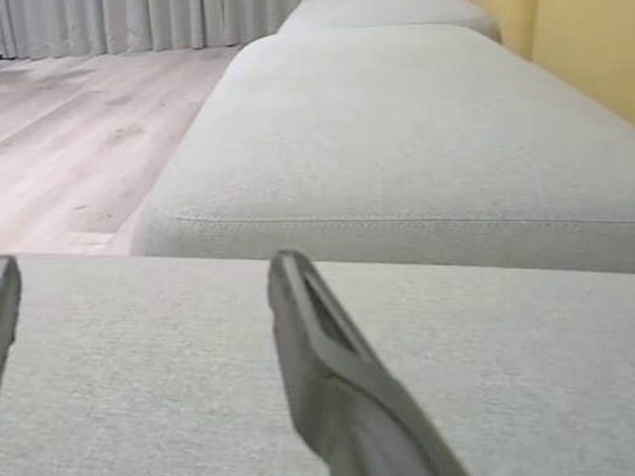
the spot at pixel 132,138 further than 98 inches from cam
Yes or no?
No.

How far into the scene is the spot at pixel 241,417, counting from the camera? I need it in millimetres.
277

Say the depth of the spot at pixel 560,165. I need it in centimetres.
65.9

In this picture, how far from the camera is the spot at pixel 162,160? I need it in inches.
69.3

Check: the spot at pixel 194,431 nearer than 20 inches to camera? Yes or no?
Yes.

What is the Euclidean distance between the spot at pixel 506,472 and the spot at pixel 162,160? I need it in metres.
1.615

